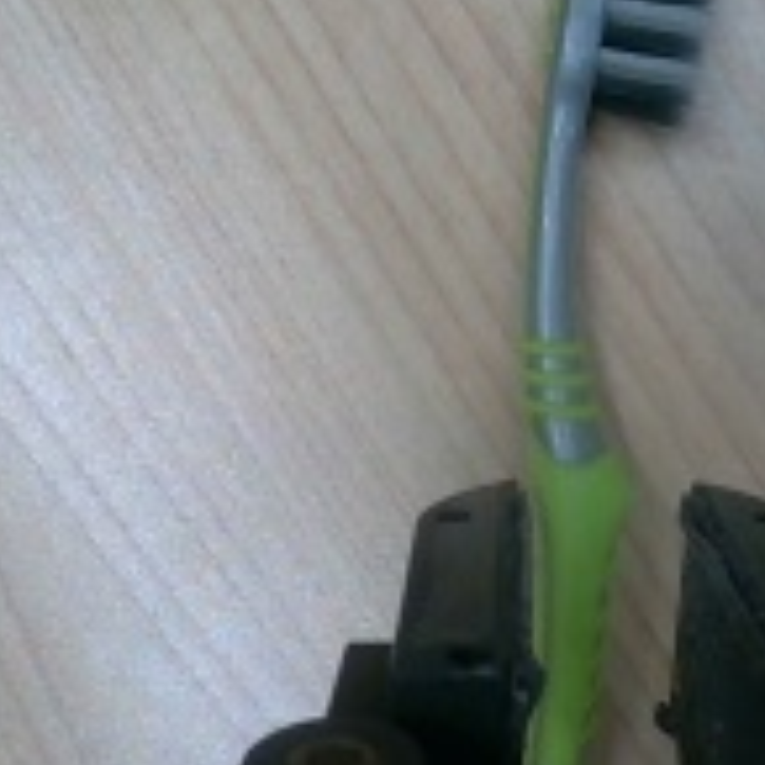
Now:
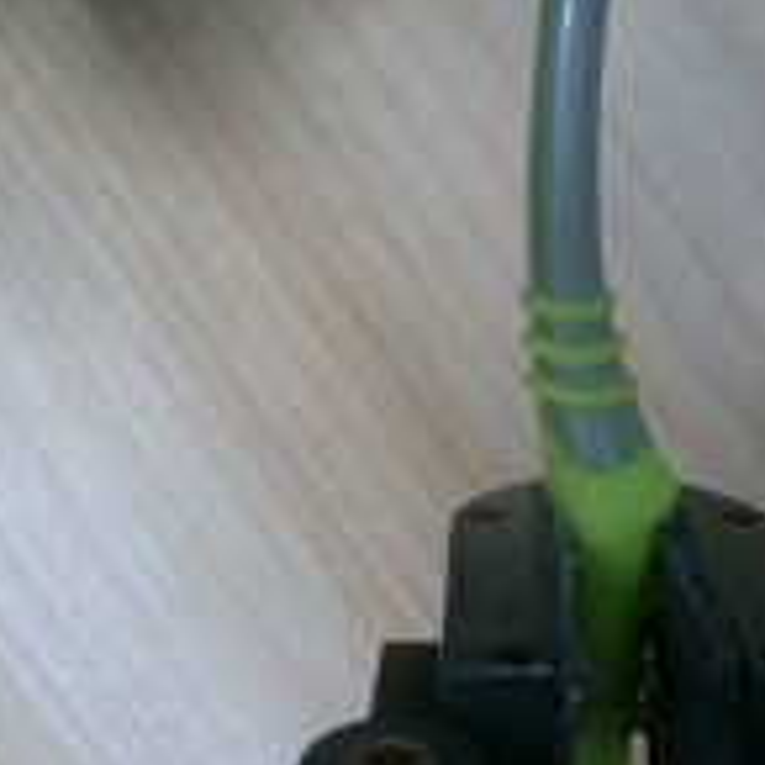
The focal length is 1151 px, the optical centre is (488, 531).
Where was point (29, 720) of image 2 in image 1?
[81, 544]
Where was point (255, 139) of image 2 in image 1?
out of view
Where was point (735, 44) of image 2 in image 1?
out of view
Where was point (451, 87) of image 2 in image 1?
out of view
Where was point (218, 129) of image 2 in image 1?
out of view
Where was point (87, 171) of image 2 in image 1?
out of view
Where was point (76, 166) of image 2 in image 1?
out of view
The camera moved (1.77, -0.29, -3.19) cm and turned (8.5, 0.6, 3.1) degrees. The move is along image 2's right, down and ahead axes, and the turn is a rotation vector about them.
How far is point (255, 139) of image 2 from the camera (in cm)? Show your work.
In image 1: out of view, so can't triangulate
Estimated depth ≈ 17.7 cm
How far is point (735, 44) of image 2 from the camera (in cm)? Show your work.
In image 1: out of view, so can't triangulate
Estimated depth ≈ 17.9 cm
